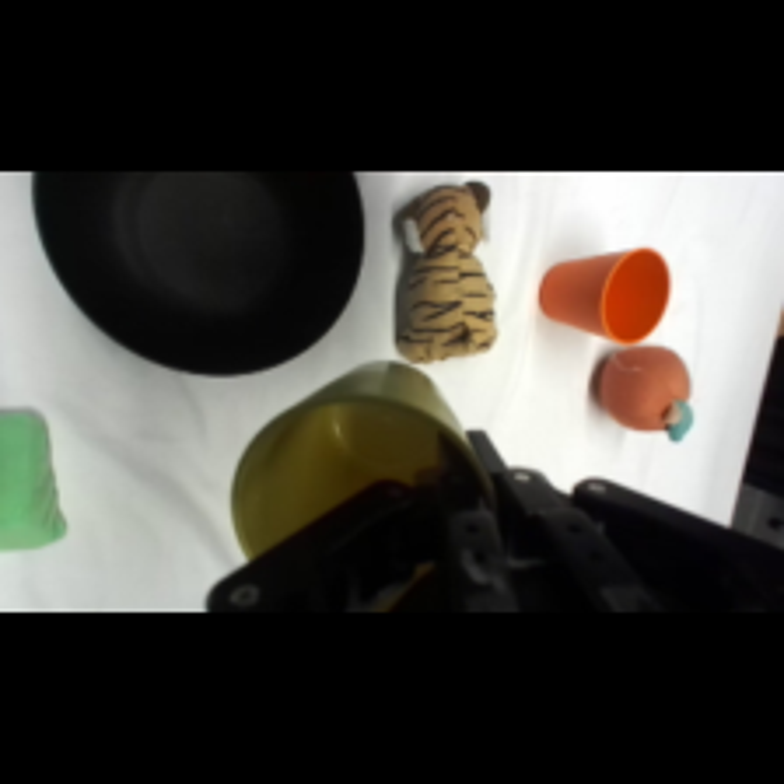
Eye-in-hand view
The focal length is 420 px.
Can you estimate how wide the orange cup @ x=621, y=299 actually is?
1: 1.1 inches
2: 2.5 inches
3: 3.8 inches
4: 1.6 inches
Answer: 2: 2.5 inches
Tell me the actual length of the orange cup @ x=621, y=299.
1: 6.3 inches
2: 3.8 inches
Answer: 2: 3.8 inches
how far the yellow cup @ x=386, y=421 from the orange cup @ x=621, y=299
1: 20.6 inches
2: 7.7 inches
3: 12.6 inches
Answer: 3: 12.6 inches
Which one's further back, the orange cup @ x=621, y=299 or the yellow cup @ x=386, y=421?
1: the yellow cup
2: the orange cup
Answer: 2: the orange cup
